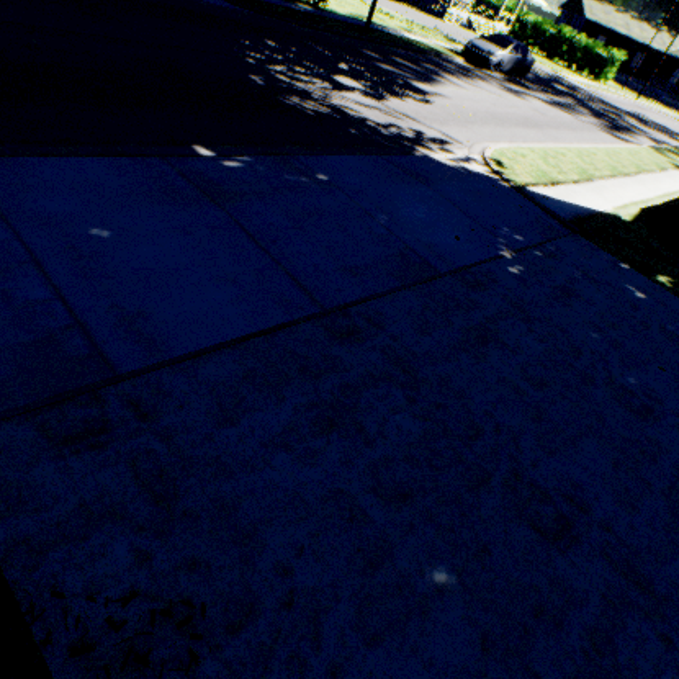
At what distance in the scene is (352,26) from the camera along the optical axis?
20455 mm

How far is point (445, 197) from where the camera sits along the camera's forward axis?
883 cm

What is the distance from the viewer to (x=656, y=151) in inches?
876

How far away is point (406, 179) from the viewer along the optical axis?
29.3ft

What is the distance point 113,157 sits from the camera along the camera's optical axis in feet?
20.6

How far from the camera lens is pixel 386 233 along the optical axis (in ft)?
23.2

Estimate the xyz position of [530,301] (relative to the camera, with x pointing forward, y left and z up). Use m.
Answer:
(6.98, -2.63, 0.53)

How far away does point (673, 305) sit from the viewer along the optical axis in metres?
8.62

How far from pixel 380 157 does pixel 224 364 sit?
6.42 meters

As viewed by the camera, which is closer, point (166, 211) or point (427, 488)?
point (427, 488)

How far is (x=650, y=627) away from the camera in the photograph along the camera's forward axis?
3.68 meters

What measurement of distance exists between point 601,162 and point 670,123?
1164 inches

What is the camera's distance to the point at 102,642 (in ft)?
8.86

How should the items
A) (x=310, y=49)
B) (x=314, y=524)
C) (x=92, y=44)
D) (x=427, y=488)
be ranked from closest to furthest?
(x=314, y=524)
(x=427, y=488)
(x=92, y=44)
(x=310, y=49)

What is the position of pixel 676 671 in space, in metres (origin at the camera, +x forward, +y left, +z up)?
(3.49, -2.25, -2.20)

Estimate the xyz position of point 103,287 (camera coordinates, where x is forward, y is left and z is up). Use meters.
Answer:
(4.53, 1.97, 0.46)

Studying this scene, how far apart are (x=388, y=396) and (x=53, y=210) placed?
143 inches

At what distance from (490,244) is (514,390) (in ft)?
11.2

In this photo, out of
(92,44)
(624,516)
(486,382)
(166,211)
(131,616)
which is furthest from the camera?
(92,44)

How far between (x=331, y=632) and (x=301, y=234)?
4.36 meters

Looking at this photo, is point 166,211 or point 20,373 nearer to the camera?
point 20,373

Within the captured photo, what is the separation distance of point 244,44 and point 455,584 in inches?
517

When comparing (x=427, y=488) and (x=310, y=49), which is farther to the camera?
(x=310, y=49)
